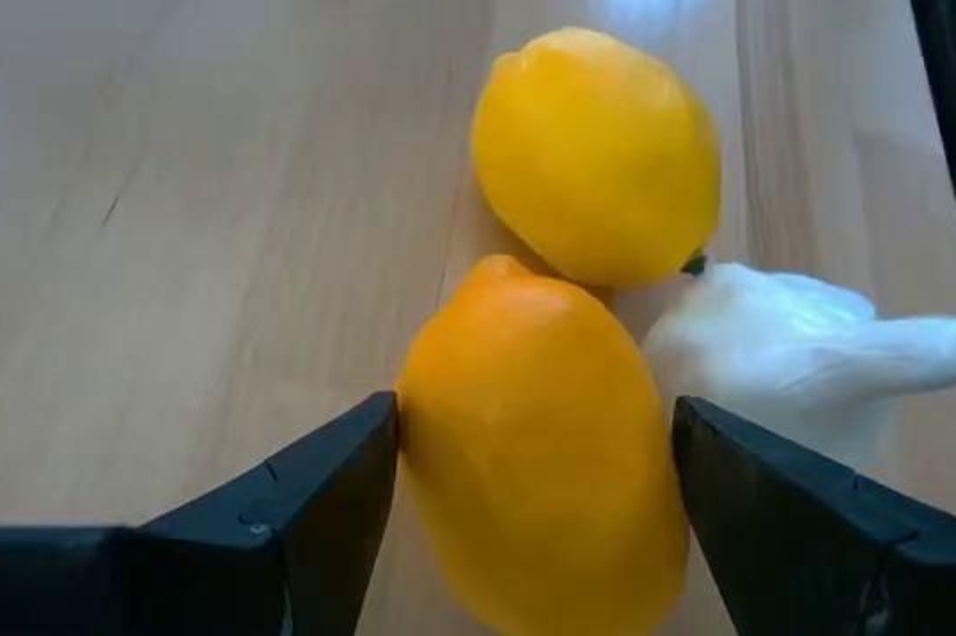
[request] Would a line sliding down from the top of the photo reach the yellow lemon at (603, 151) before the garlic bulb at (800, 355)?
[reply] yes
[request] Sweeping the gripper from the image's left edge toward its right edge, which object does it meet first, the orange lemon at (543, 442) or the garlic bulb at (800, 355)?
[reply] the orange lemon
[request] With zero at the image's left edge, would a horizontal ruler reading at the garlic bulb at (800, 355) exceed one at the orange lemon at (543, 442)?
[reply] yes
